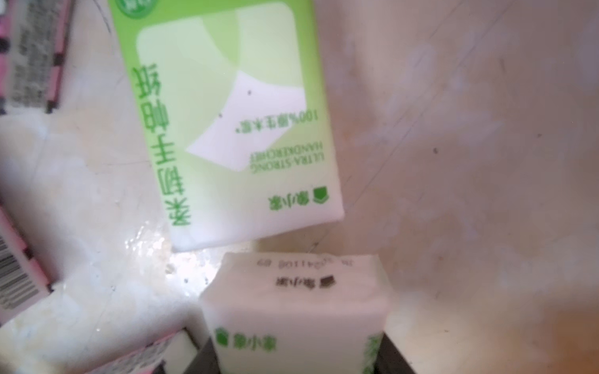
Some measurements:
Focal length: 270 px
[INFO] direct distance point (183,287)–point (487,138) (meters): 0.126
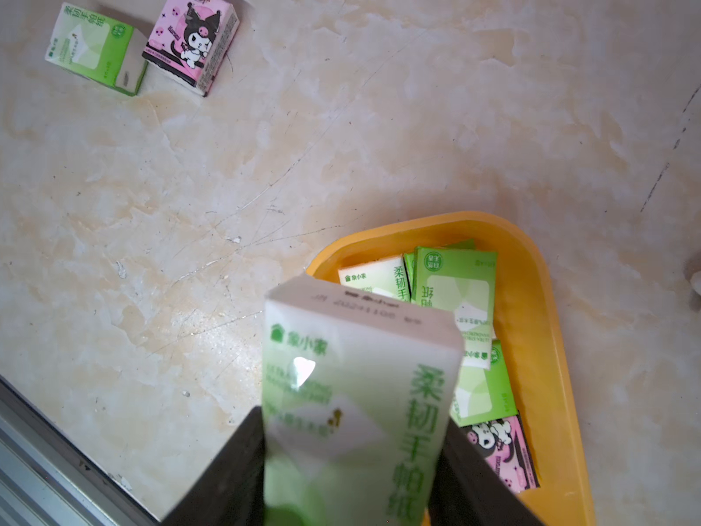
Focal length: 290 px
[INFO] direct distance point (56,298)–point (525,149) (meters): 0.458
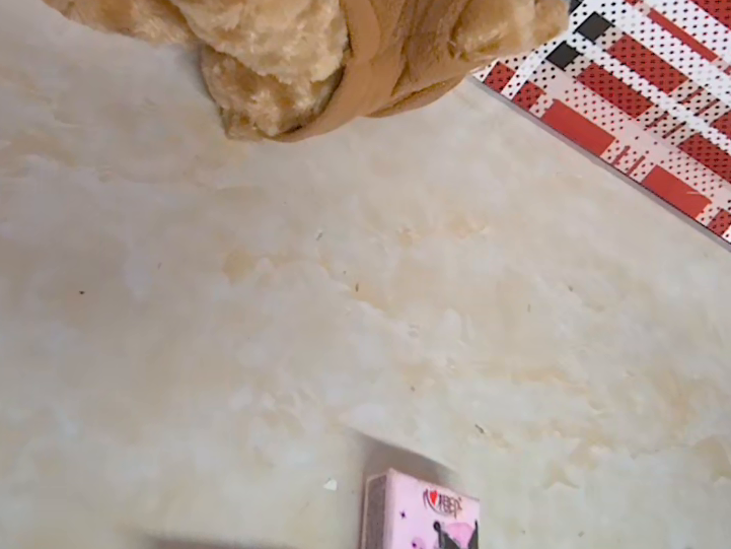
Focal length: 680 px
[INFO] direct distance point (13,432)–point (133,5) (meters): 0.182
